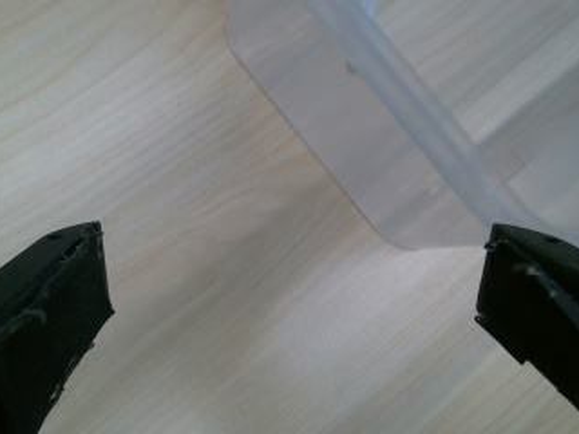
<question>Can you tell how far the surface at 456,349 is from the camera?
(A) 4.1 in (B) 2.0 in (C) 8.4 in</question>
<answer>C</answer>
<question>Can you tell how far the surface at 102,404 is from the camera?
(A) 7.1 in (B) 1.9 in (C) 3.6 in</question>
<answer>A</answer>
<question>Can you tell how far the surface at 496,404 is from the camera?
(A) 8.4 in (B) 5.2 in (C) 3.2 in</question>
<answer>A</answer>
<question>Can you tell how far the surface at 225,201 is from the camera?
(A) 14.6 in (B) 26.7 in (C) 48.8 in (D) 8.0 in</question>
<answer>D</answer>
<question>Can you tell how far the surface at 418,355 is from the camera?
(A) 8.2 in (B) 31.2 in (C) 16.0 in (D) 60.7 in</question>
<answer>A</answer>
<question>Can you tell how far the surface at 102,56 is from the camera?
(A) 8.0 in (B) 3.8 in</question>
<answer>A</answer>
<question>Looking at this photo, what's the depth of the surface at 474,337?
(A) 26.9 in (B) 18.3 in (C) 8.5 in (D) 12.5 in</question>
<answer>C</answer>
